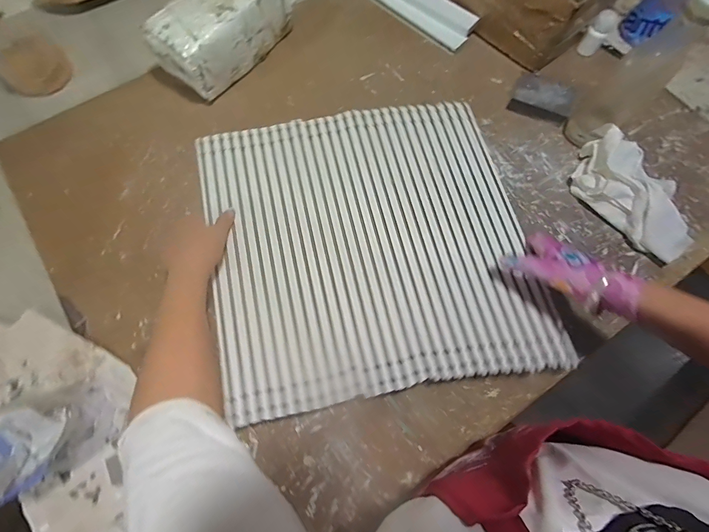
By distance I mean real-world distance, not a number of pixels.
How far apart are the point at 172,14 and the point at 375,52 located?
0.350m

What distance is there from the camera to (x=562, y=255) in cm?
39.5

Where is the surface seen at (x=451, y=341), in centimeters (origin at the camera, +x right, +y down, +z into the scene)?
(12.7, 9.9, 43.1)

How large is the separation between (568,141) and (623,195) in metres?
0.136

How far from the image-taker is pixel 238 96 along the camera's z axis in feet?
1.973

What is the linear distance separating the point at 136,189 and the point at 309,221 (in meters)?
0.302

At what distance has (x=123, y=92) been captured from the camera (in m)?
0.575

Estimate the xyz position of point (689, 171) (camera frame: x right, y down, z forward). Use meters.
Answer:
(0.556, -0.157, 0.547)

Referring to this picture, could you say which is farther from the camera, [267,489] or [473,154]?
[473,154]

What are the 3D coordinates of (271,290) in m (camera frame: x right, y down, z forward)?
(-0.113, 0.033, 0.449)

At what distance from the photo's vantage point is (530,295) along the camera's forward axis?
0.448 metres

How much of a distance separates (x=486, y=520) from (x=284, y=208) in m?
0.415

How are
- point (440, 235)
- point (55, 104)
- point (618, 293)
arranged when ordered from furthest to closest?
point (55, 104) > point (440, 235) > point (618, 293)

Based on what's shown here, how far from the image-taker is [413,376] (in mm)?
420

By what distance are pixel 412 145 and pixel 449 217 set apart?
13.5cm

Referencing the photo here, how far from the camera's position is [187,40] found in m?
0.502

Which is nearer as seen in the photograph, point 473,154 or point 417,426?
point 417,426

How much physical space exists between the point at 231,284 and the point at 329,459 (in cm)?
26.4

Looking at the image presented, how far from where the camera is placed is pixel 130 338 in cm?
47.1

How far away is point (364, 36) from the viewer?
648 millimetres

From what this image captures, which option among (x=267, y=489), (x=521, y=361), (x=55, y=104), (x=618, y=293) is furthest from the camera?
(x=55, y=104)

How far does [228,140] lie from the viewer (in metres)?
0.522
